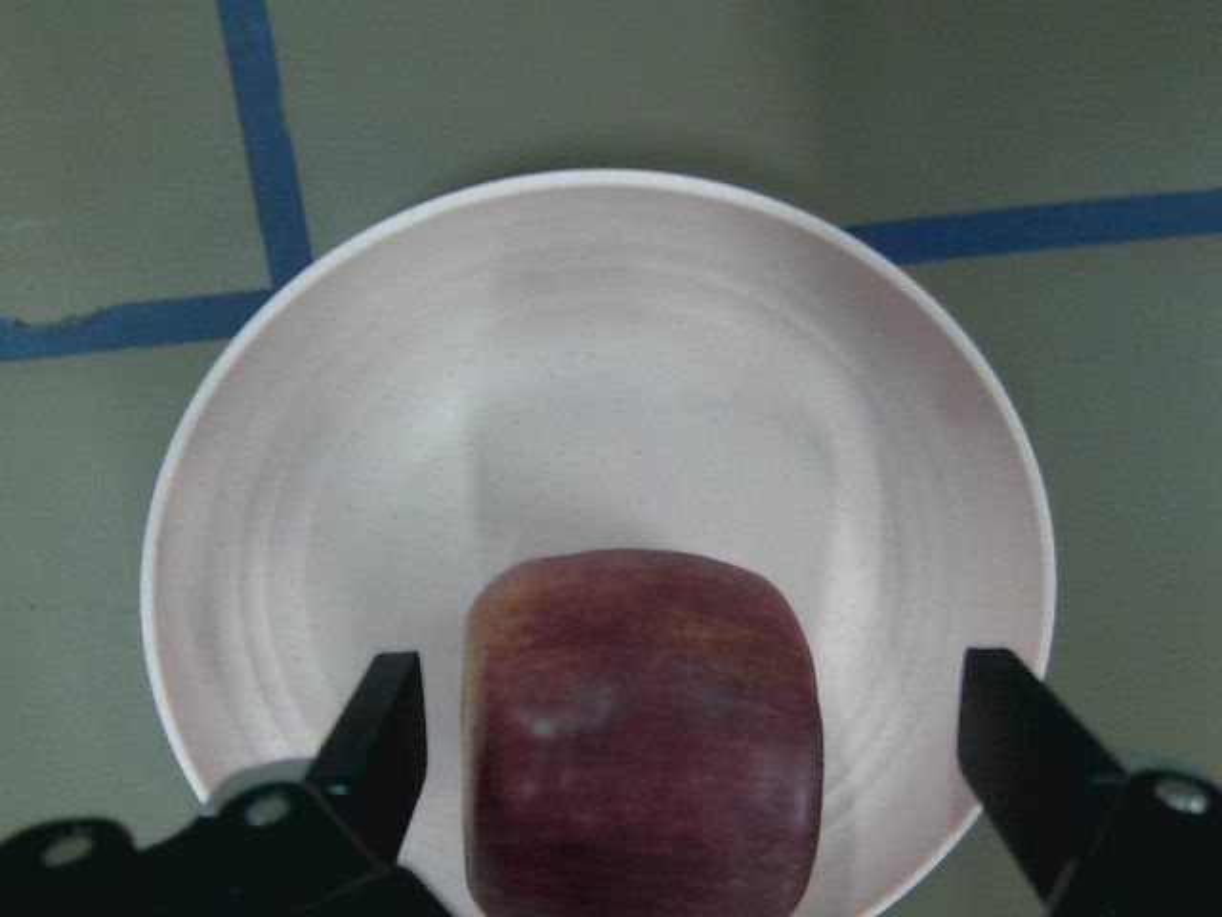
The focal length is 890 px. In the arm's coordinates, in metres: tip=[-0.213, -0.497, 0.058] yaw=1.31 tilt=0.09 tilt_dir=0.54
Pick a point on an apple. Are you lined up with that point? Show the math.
Apple: at (644, 734)
Where the gripper would land: (690, 671)
Error right in the picture ~ -0.010 m
Error up in the picture ~ -0.003 m
Picture right, in the arm's axes = (cos(yaw), sin(yaw)) = (cos(1.31), sin(1.31)) = (0.258, 0.966)
Picture up, in the arm's axes = (-sin(yaw), cos(yaw)) = (-0.966, 0.258)
Move = error right * picture right + error up * picture up = -0.010 * (0.258, 0.966) + (-0.003) * (-0.966, 0.258) = (0.000, -0.010) m
New position = tip + move = (-0.213, -0.497) + (0.000, -0.010) = (-0.213, -0.507) m
Distance to move = sqrt(0.000**2 + (-0.010)**2) = 0.010 m
Lined up (within 0.02 m)? 0.010 < 0.02, so yes
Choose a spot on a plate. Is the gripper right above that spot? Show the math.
Plate: at (575, 383)
Where the gripper would land: (690, 671)
Error right in the picture ~ -0.020 m
Error up in the picture ~ 0.042 m
Picture right, in the arm's axes = (cos(yaw), sin(yaw)) = (cos(1.31), sin(1.31)) = (0.258, 0.966)
Picture up, in the arm's axes = (-sin(yaw), cos(yaw)) = (-0.966, 0.258)
Move = error right * picture right + error up * picture up = -0.020 * (0.258, 0.966) + 0.042 * (-0.966, 0.258) = (-0.046, -0.008) m
New position = tip + move = (-0.213, -0.497) + (-0.046, -0.008) = (-0.259, -0.505) m
Distance to move = sqrt((-0.046)**2 + (-0.008)**2) = 0.047 m
Lined up (within 0.02 m)? 0.047 >= 0.02, so no
